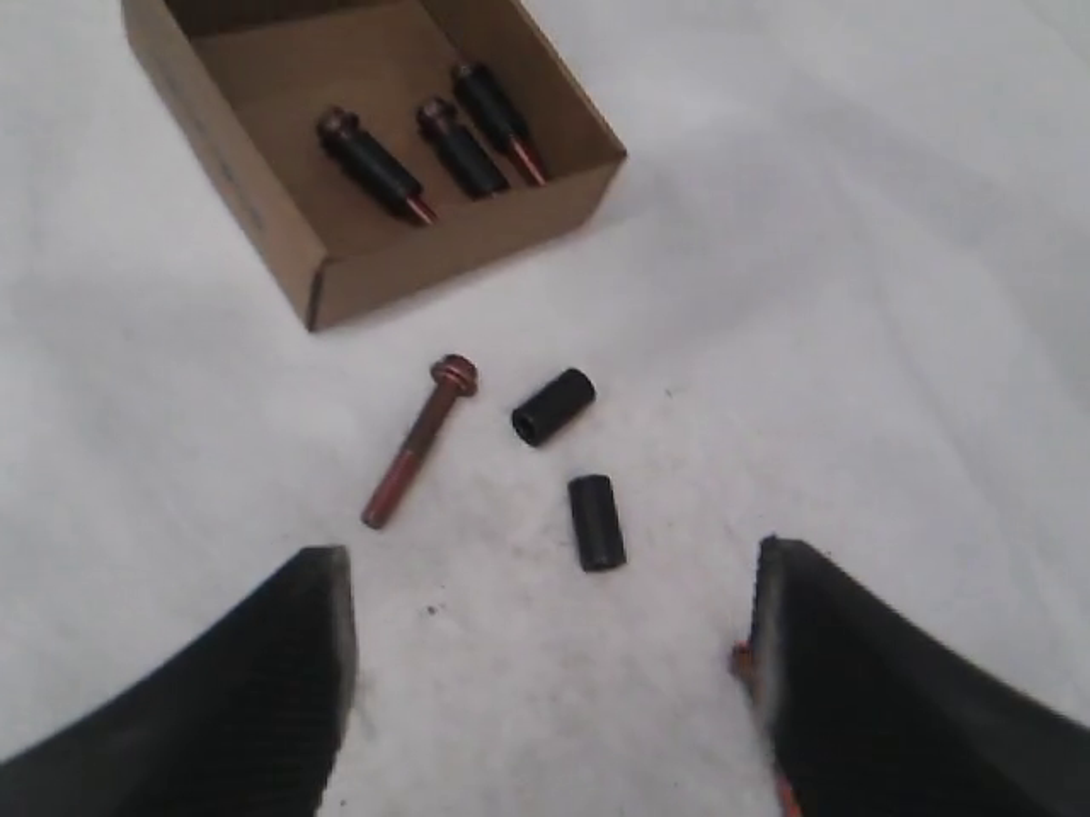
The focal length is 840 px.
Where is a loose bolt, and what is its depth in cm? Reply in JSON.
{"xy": [411, 453], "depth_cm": 30.8}
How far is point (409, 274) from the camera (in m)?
0.330
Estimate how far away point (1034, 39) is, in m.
0.597
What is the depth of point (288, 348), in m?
0.318
